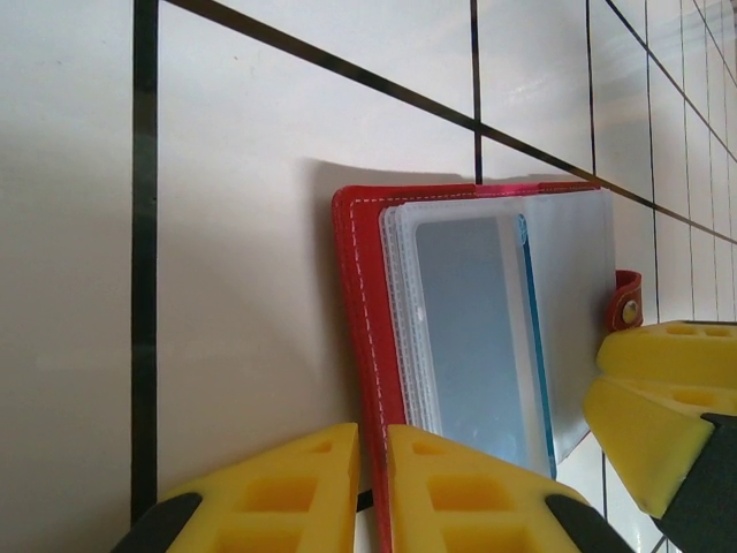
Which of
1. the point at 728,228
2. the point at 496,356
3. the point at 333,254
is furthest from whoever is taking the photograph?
the point at 728,228

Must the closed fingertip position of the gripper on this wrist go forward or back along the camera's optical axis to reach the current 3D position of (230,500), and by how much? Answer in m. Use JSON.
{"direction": "back", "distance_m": 0.030}

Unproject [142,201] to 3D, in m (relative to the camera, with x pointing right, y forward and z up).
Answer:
(-0.036, 0.073, 0.013)

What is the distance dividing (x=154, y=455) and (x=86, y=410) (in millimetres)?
13

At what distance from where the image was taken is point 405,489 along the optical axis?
0.066 m

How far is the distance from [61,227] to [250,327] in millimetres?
35

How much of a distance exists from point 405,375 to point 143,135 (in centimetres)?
6.8

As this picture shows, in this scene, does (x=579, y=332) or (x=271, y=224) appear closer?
(x=271, y=224)

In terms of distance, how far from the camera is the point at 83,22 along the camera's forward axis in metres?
0.068

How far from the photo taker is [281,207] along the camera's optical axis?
9.2cm

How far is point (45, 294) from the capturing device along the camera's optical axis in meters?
0.064

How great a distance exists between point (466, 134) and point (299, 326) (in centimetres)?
8.4

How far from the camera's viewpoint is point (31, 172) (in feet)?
0.207

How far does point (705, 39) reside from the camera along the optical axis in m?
0.423

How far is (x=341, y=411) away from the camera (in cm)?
10.1

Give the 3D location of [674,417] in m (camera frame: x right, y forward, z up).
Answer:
(0.083, 0.122, -0.037)

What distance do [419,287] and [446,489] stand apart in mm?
44

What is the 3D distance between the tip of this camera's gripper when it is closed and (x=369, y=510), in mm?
22

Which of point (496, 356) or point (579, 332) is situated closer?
point (496, 356)

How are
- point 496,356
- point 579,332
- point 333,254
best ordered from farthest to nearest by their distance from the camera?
1. point 579,332
2. point 496,356
3. point 333,254

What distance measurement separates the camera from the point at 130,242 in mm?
72

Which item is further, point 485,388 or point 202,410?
point 485,388

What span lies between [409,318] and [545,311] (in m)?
0.066

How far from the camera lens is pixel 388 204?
0.100 m

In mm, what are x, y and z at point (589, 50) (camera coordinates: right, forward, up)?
(106, 215, 109)

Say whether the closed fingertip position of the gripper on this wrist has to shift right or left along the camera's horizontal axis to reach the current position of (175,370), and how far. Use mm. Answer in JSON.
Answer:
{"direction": "left", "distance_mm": 33}

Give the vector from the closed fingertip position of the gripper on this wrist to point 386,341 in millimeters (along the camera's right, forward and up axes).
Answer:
(3, 3, 21)
